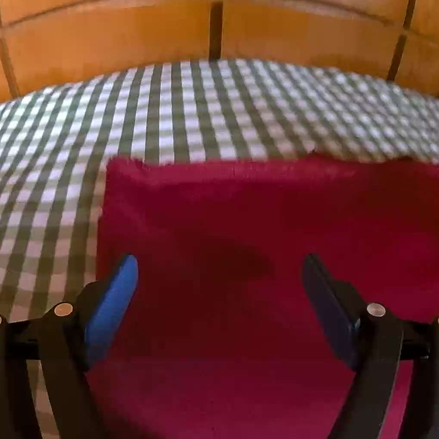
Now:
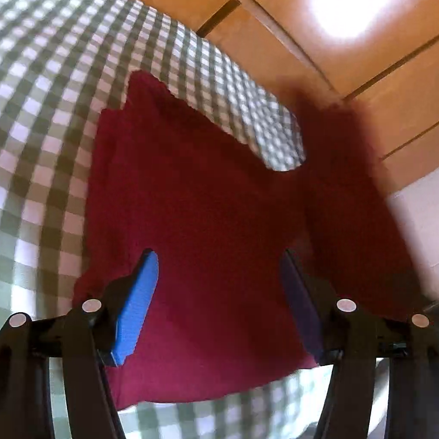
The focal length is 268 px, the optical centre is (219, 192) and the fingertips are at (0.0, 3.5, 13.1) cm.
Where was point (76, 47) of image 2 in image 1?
[69, 161]
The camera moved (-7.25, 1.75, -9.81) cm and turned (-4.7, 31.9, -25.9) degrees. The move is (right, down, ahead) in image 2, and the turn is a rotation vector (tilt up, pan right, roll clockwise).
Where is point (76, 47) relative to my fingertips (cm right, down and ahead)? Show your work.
Match in image 1: (69, 161)
Lens distortion: large, but it has little effect on this depth
Without the rotation = (69, 161) rotated by (4.7, -31.9, 25.9) degrees = (-195, -57)
Parallax in x = -195 - 76 = -271 px
Pixels from centre = -195 - 219 = -414 px
Depth = (focal length * move right - pixels from centre * move ahead) / parallax = (268 * (-7.25) - (-414) * (-9.81)) / (-271) = (-1943 - 4061.34) / (-271) = -6004.34 / (-271) = 22.2 cm
Right of the camera: about -15.2 cm
Down from the camera: about -15.4 cm
Offset = (right, down, depth) - fingertips = (-15.2, -15.4, 22.2) - (0.0, 3.5, 13.1) = (-15.2, -18.9, 9.1) cm
Would closing now pinch that exact spot? no
